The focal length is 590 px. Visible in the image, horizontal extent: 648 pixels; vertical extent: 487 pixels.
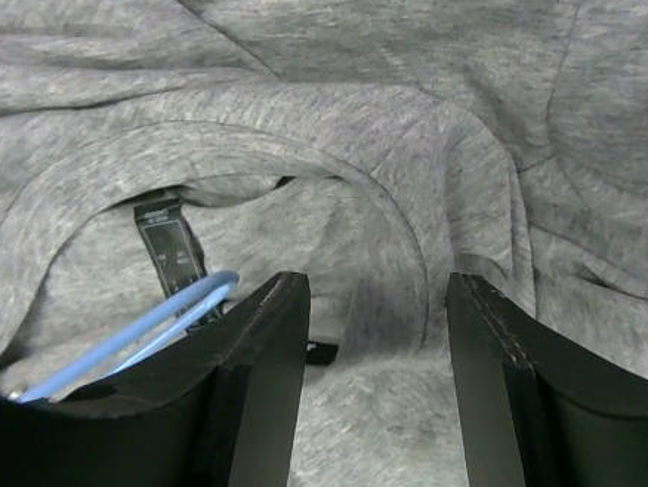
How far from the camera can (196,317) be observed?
185 mm

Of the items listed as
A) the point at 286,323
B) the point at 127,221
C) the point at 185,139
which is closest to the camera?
the point at 286,323

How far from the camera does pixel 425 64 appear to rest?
0.164m

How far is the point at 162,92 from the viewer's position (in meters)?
0.168

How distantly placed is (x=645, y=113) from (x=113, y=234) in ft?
0.519

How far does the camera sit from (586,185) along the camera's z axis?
15.0cm

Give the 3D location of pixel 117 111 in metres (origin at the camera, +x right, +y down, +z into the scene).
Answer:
(-0.059, -0.038, 0.170)

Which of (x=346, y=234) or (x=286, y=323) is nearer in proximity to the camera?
(x=286, y=323)

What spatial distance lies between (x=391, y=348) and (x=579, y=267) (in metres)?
0.059

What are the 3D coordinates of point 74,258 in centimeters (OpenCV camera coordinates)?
(-8.1, 0.5, 19.9)

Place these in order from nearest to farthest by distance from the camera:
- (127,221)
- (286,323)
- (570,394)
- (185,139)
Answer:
1. (570,394)
2. (286,323)
3. (185,139)
4. (127,221)

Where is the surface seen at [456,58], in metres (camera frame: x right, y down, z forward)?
(0.037, -0.051, 0.157)

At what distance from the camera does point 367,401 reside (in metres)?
0.180

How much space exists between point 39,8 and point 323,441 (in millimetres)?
159

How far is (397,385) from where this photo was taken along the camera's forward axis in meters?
0.177

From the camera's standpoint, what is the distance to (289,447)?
0.439 ft

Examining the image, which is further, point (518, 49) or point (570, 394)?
point (518, 49)

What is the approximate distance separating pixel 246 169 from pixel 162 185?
27 millimetres

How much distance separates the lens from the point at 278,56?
0.178 meters

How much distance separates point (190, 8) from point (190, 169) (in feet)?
0.167

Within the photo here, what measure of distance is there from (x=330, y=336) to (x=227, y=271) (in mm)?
38

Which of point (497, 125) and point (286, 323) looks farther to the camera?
point (497, 125)

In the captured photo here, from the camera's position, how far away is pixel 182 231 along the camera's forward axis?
182 mm
